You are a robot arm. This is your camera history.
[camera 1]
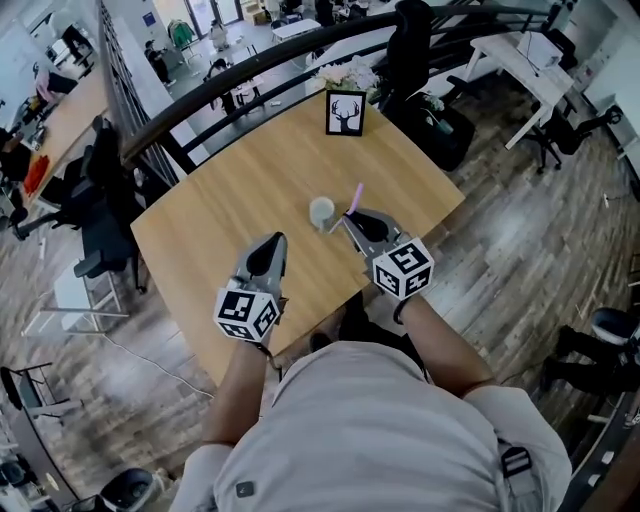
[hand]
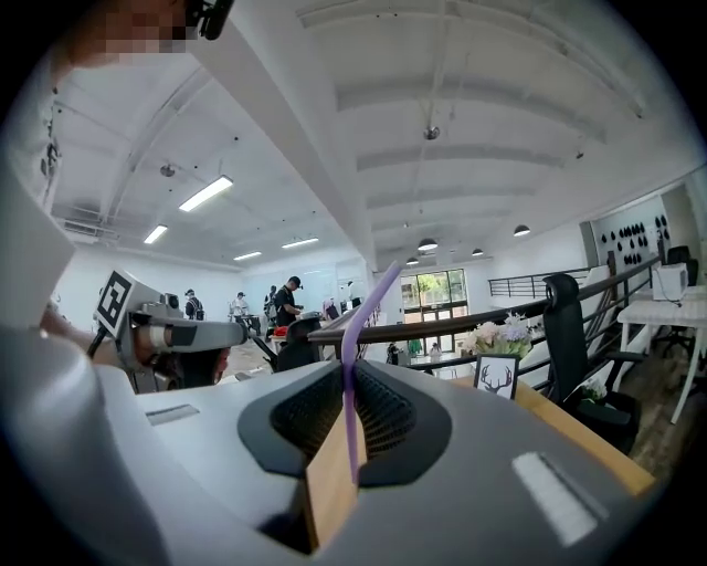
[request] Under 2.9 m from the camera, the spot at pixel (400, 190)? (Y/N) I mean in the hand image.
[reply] N
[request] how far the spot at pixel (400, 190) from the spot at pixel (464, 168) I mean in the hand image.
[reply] I'd say 1.69 m.
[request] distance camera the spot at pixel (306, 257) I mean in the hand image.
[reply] The depth is 6.19 m.
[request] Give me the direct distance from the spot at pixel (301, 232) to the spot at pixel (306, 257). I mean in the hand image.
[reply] That's roughly 0.94 m.
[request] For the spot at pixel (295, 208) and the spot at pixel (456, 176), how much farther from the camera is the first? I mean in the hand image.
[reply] Close to 1.02 m.
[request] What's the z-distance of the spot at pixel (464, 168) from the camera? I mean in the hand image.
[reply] Roughly 3.06 m.
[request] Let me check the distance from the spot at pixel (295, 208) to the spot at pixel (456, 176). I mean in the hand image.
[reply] 4.38 m or so.
